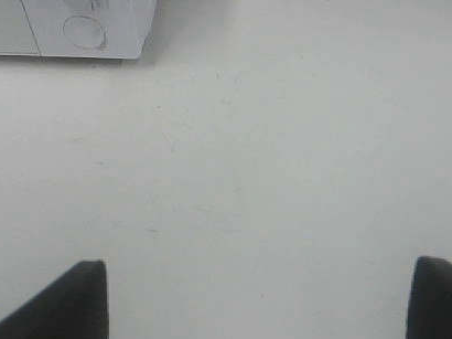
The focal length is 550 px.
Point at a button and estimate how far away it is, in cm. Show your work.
Position in the image: (84, 32)
Edges: (70, 18), (100, 47)
Apparent size = sqrt((100 - 70)**2 + (47 - 18)**2) = 42 px
Actual size ~ 3.5 cm
Distance = focal length * actual size / apparent size = 550 * 3.5 / 42 = 45.8 cm
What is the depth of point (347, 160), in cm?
46.3
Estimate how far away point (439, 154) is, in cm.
47.1
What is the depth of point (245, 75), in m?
0.53
